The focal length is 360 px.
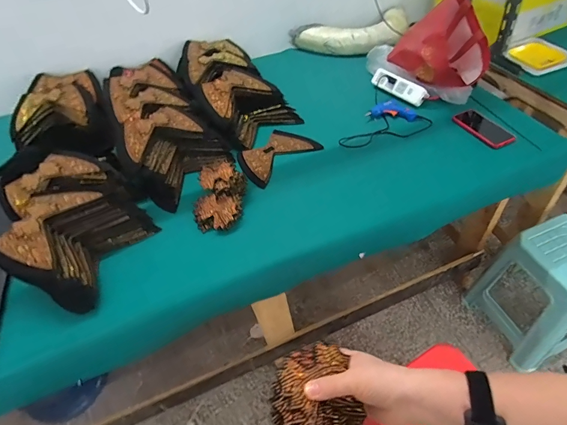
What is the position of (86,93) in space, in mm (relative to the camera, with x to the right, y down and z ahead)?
(-547, -336, 1065)

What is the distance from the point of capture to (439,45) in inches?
35.82

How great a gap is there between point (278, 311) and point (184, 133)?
0.534m

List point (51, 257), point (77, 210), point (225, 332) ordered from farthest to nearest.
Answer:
point (225, 332) > point (77, 210) > point (51, 257)

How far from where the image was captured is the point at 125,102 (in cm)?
98.9

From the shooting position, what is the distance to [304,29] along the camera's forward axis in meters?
1.307

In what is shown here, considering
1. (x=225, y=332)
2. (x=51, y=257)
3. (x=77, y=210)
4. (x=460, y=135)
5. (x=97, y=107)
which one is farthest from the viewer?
(x=225, y=332)

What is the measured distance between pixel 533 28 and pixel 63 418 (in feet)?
7.150

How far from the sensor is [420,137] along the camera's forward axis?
97.0cm

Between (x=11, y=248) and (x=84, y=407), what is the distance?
90.9cm

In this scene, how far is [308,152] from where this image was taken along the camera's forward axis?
3.082ft

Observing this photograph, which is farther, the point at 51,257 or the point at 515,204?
the point at 515,204

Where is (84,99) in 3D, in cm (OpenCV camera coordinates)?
(-53.5, -30.7, 103.0)

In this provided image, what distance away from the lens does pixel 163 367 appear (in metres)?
1.356

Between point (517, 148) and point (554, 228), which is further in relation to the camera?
point (554, 228)

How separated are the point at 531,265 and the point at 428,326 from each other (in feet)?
1.501

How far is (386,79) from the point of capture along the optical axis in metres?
1.060

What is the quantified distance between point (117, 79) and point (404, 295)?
1.139 m

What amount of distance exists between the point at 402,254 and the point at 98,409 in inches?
49.48

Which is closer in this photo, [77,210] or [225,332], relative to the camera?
[77,210]

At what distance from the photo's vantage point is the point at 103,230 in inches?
30.61

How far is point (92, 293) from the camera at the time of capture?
696 millimetres

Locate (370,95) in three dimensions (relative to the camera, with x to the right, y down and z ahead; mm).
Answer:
(271, -359, 1070)
